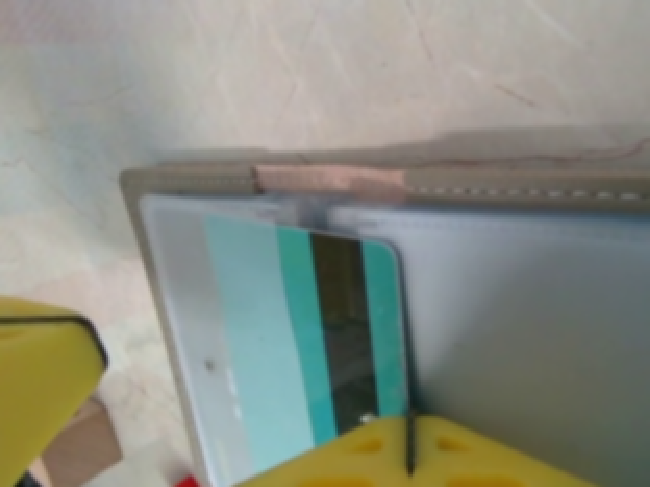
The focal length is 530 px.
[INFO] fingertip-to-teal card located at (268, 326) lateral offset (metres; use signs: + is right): -0.030
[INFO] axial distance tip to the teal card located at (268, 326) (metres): 0.024
